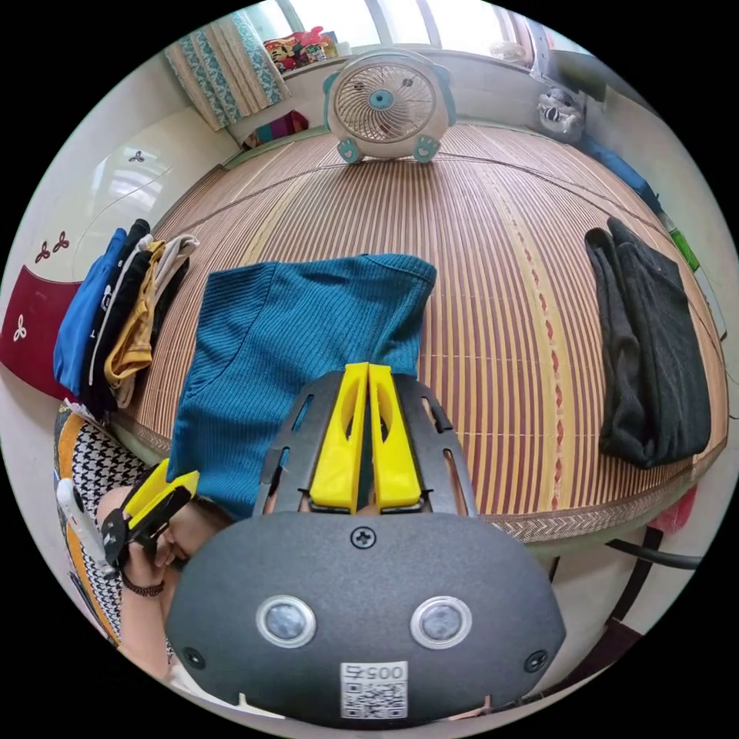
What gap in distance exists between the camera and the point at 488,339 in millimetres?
183

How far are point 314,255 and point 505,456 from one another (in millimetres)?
309

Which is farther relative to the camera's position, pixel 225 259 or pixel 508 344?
pixel 225 259

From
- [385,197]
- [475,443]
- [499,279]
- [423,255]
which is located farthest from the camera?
[385,197]

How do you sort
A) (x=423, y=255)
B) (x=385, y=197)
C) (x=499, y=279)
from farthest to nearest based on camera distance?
1. (x=385, y=197)
2. (x=423, y=255)
3. (x=499, y=279)

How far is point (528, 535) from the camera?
0.125 meters

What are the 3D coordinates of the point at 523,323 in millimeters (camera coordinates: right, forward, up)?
(148, 178, 49)

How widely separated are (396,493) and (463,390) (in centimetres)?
13.4

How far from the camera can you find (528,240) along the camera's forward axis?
20.5 centimetres

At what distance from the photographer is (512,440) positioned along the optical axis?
154 mm

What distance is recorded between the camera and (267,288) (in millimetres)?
208

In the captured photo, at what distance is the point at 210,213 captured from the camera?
1.498 ft

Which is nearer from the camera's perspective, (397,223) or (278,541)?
(278,541)

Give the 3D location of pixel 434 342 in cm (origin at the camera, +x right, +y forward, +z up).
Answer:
(5.7, 19.1, 2.8)

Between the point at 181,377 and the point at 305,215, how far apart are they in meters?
0.322

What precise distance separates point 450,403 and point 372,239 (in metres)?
0.222

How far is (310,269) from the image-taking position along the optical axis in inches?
8.28

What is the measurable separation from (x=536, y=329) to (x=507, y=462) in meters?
0.131

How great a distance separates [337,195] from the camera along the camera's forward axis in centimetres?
30.0

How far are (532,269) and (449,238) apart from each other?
0.354ft

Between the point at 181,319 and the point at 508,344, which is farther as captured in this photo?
the point at 181,319

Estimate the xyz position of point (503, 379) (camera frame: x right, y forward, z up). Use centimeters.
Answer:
(11.6, 17.0, -0.5)

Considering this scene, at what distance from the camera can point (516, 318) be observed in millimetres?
181
